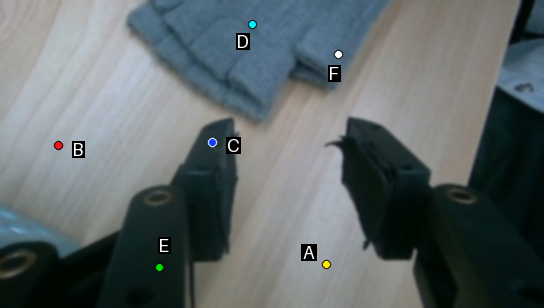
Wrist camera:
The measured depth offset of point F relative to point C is 74 mm.
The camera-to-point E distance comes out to 57 mm.
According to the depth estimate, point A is 167 mm from the camera.
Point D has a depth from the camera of 184 mm.
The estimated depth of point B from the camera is 155 mm.
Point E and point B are 132 mm apart.
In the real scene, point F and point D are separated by 53 mm, point to point.
